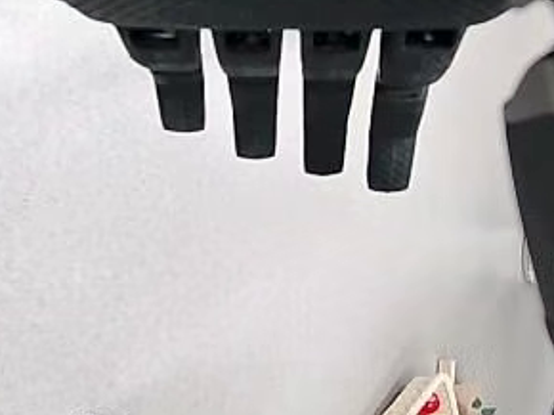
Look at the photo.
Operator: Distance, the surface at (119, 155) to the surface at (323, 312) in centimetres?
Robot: 50.4cm.
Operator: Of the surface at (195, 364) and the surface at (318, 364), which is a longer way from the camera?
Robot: The surface at (318, 364).
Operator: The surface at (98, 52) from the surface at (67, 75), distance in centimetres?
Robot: 4.8cm.
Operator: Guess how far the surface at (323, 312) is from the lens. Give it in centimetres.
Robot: 101.1cm.
